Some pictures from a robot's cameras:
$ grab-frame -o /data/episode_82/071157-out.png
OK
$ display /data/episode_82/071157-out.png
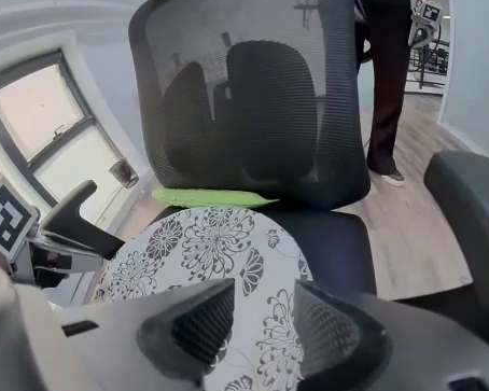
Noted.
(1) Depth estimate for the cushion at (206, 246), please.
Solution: Approximately 28.6 cm
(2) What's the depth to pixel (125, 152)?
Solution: Approximately 162.3 cm
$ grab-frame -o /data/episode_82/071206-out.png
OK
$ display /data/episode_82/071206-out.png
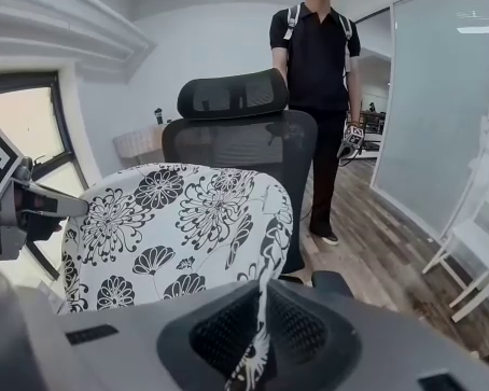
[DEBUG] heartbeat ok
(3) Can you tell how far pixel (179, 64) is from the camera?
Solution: Approximately 173.5 cm
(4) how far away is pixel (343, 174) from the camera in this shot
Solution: Approximately 224.3 cm
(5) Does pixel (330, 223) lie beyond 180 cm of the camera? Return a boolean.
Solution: False
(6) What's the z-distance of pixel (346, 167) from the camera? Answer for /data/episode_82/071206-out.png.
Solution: Approximately 244.5 cm
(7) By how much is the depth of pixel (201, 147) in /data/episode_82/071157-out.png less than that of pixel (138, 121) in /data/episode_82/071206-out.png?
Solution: 166.0 cm
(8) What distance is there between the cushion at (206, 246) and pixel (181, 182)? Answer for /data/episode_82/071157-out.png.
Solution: Approximately 18.6 cm
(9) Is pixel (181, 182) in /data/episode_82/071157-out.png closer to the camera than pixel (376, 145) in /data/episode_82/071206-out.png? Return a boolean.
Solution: True
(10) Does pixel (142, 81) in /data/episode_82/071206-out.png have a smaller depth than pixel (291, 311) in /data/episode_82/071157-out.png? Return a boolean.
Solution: False
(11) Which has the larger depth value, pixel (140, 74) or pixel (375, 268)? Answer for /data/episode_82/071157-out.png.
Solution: Pixel (375, 268)
